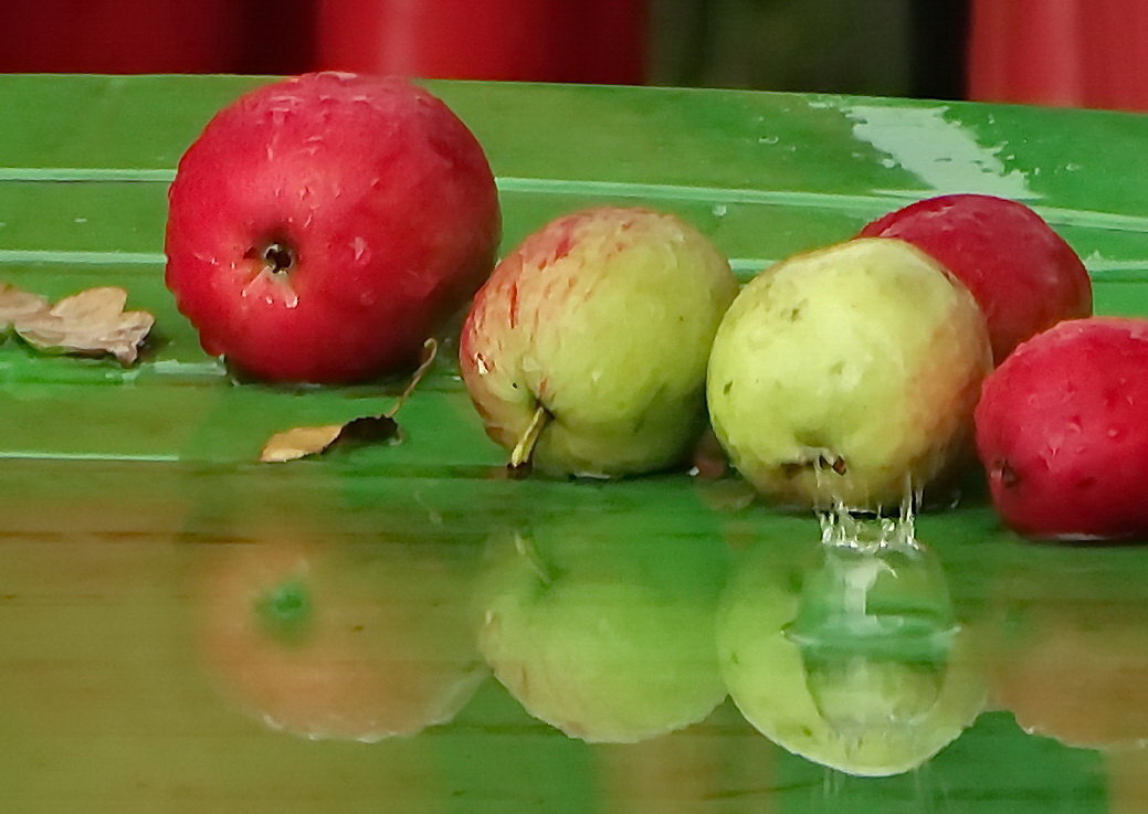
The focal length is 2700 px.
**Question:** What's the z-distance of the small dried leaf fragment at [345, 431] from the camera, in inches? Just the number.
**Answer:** 19.8

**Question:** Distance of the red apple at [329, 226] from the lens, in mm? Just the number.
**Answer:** 541

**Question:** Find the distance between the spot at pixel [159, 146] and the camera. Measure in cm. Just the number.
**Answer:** 73.5

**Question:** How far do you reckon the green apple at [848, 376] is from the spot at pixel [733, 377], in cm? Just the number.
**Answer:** 2.1

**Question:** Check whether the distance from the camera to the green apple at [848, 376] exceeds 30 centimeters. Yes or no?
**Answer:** Yes.

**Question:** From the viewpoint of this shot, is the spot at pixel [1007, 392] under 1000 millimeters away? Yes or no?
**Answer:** Yes.

